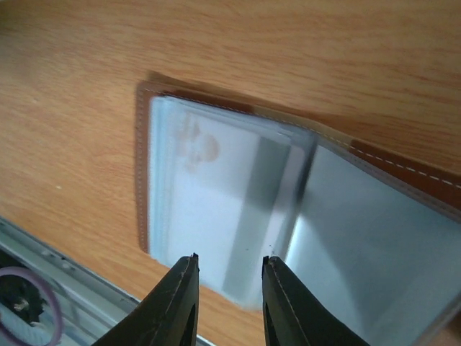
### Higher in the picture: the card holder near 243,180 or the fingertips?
the card holder near 243,180

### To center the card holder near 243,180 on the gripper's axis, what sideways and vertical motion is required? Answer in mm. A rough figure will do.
right by 5 mm; up by 17 mm

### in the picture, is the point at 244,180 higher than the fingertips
yes

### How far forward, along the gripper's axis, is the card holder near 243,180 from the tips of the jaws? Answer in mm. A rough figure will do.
approximately 33 mm

